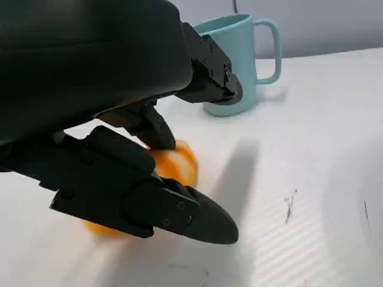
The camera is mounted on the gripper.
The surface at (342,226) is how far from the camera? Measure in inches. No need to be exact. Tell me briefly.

The surface at (342,226) appears at a camera distance of 6 in.

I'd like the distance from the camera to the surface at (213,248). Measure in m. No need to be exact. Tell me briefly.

The distance from the camera to the surface at (213,248) is 0.15 m.

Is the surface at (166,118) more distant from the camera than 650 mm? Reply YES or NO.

NO

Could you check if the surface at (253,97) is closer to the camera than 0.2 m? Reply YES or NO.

NO

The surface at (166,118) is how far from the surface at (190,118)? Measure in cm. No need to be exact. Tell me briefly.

From the surface at (190,118) to the surface at (166,118) it is 4 cm.

